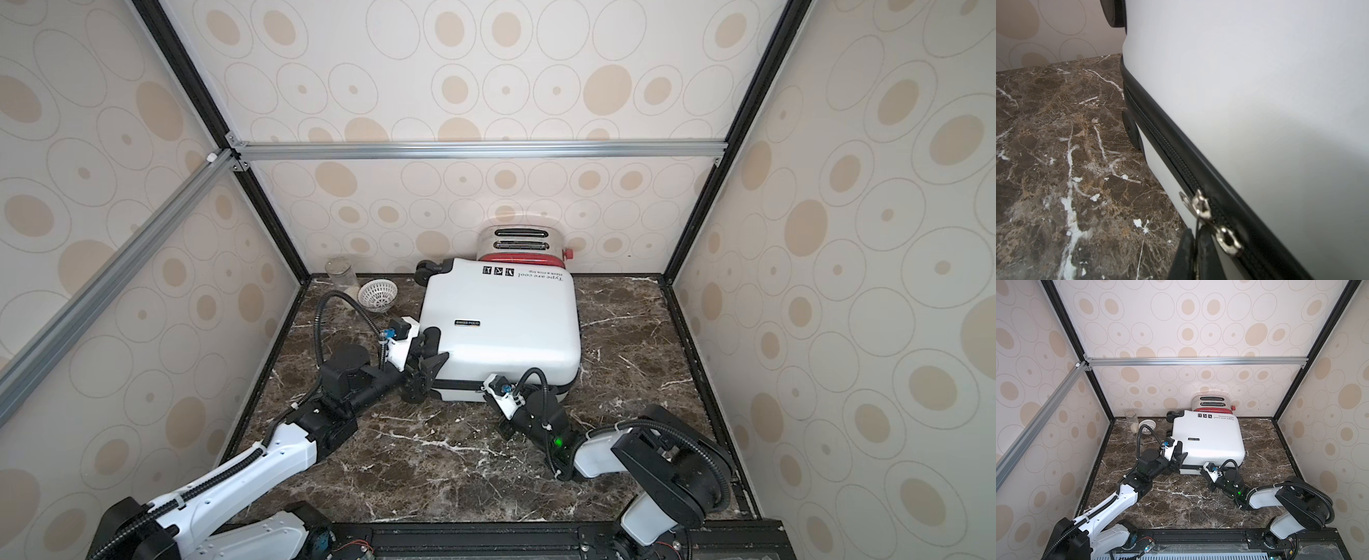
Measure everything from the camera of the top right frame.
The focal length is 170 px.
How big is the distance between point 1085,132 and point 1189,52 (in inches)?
10.67

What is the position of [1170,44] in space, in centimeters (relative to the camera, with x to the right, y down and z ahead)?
(-0.6, -4.6, 8.6)

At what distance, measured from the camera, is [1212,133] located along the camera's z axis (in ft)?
0.242

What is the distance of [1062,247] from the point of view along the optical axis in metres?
0.174

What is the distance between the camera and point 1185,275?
0.060m

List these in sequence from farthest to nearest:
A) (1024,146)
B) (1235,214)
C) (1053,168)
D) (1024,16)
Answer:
(1024,16)
(1024,146)
(1053,168)
(1235,214)

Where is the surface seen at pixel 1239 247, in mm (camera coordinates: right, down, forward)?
(24, 43, 68)

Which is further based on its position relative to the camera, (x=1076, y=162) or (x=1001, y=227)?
(x=1076, y=162)

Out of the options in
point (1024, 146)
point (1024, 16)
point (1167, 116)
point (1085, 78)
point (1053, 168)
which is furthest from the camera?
point (1024, 16)

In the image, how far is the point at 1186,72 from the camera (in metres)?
0.081

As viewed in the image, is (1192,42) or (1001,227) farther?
(1001,227)

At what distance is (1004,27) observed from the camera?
44.3 cm

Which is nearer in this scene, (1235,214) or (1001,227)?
(1235,214)

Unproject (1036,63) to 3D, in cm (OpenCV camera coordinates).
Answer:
(-41.2, -20.1, 50.9)

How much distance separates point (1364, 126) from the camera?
0.036 m

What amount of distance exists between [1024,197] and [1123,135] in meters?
0.135

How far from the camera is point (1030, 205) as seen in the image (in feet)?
0.670

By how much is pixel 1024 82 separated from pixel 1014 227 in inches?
13.37

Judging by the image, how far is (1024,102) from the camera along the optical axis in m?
0.344

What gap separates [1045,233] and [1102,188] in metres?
0.062

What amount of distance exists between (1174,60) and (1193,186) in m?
0.063

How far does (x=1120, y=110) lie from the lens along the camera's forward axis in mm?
335

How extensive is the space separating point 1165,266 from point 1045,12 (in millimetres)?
622
